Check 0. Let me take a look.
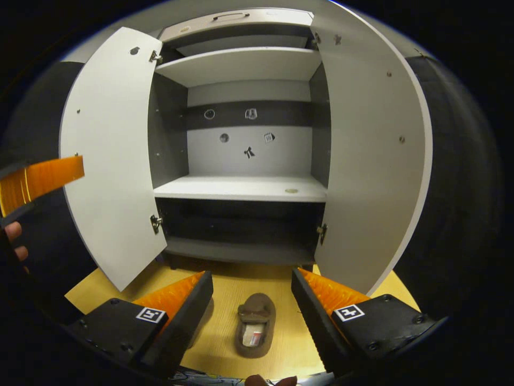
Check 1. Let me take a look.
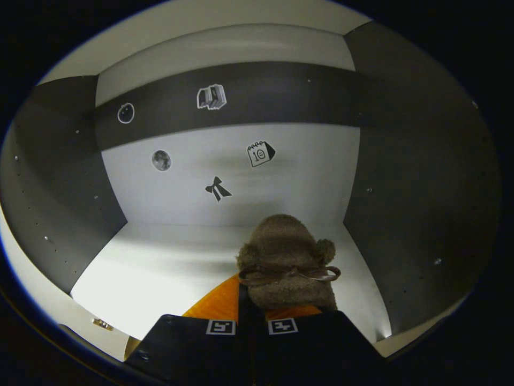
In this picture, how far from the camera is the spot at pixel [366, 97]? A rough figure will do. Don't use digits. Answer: eighteen centimetres
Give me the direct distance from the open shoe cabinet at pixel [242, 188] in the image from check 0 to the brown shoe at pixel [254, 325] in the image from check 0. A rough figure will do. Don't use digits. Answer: forty-one centimetres
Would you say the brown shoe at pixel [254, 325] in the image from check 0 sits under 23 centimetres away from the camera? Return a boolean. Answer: false
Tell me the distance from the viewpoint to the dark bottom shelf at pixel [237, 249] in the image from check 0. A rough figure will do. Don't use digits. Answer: fifty centimetres
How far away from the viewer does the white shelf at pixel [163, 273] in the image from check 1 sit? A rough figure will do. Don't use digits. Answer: twenty-two centimetres
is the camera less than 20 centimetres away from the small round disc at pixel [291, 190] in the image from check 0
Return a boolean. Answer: false
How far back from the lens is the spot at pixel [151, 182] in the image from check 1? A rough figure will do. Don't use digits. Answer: twenty-nine centimetres
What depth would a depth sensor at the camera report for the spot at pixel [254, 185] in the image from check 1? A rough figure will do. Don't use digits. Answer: twenty-nine centimetres
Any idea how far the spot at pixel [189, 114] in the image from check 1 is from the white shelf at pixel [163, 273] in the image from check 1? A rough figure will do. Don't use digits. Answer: thirty centimetres
